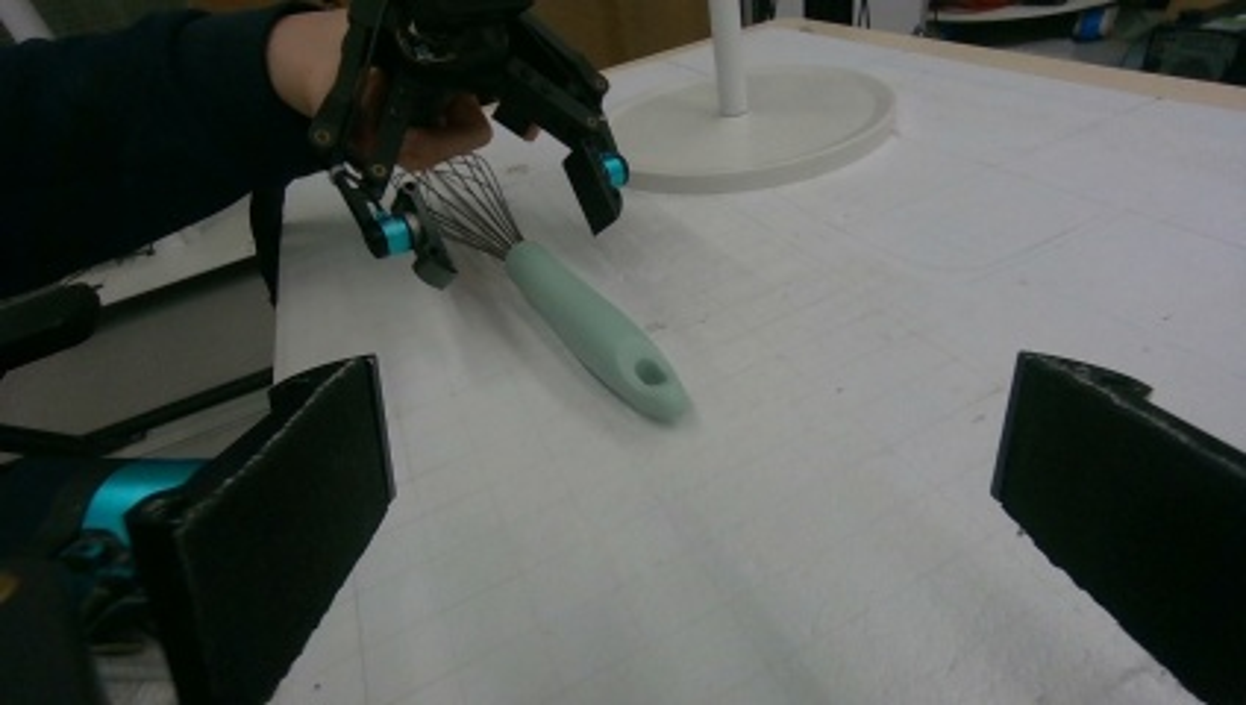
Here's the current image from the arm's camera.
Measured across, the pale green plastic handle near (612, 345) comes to 0.024 meters.
